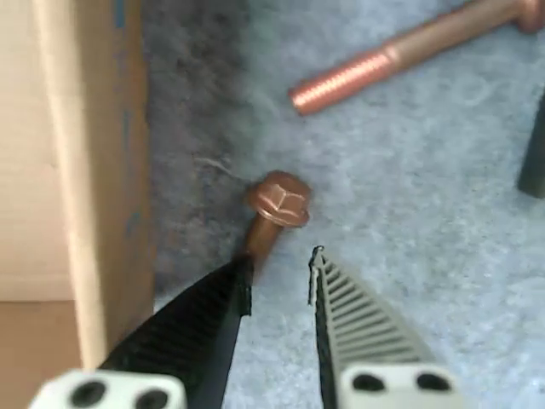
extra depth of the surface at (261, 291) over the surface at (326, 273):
1 inch
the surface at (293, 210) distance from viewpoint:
4 inches
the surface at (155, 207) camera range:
5 inches
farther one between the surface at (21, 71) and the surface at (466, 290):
The surface at (466, 290)
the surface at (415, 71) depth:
5 inches
